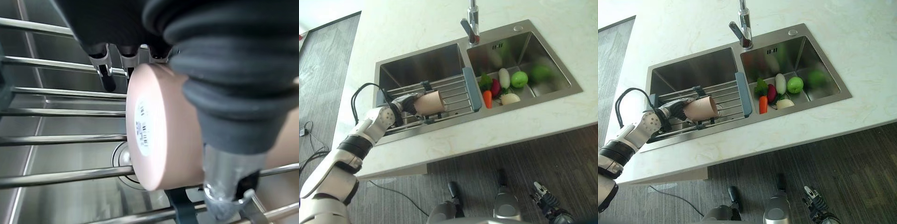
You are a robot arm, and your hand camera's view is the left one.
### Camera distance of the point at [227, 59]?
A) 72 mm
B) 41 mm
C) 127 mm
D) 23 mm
B

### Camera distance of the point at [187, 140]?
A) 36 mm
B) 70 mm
B

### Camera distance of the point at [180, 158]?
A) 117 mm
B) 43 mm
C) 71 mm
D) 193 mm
C

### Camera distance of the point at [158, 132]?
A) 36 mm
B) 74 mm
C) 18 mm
B

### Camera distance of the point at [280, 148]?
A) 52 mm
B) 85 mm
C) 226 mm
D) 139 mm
B

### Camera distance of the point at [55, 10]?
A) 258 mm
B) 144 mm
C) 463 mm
A

